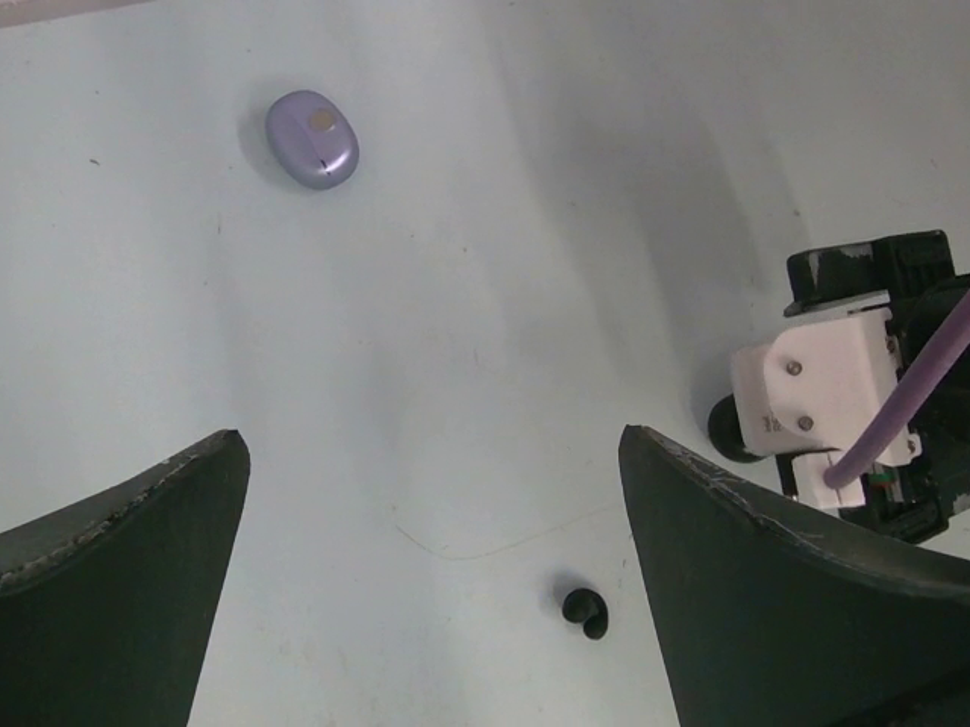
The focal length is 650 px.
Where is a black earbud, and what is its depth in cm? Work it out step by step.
Pixel: (582, 605)
Edges: (569, 596), (607, 628)
Size in pixels = sqrt((607 - 569)**2 + (628 - 596)**2) = 50 px
True size ~ 2.7 cm
Distance = focal length * true size / size in pixels = 650 * 2.7 / 50 = 35.1 cm
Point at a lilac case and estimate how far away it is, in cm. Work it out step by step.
Pixel: (306, 124)
Edges: (285, 95), (338, 183)
Size in pixels = sqrt((338 - 285)**2 + (183 - 95)**2) = 103 px
True size ~ 6.2 cm
Distance = focal length * true size / size in pixels = 650 * 6.2 / 103 = 39.1 cm
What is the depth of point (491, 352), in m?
0.387
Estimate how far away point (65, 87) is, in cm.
41.9
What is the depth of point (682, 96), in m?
0.432
